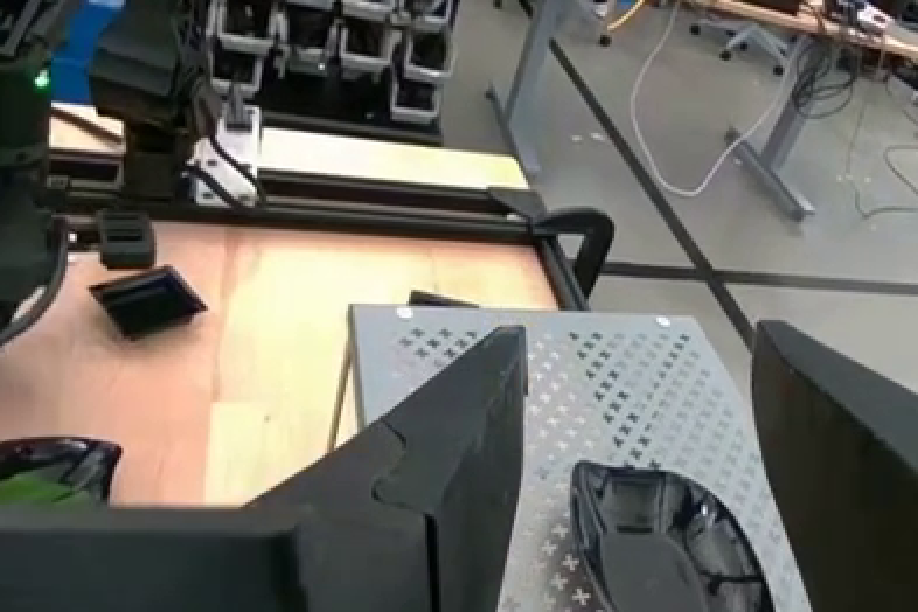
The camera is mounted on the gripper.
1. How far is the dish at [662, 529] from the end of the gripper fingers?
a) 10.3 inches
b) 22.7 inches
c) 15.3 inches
a
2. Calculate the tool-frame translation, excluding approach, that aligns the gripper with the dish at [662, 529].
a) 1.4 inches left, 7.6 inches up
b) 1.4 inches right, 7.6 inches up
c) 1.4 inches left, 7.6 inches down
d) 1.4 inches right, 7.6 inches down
d
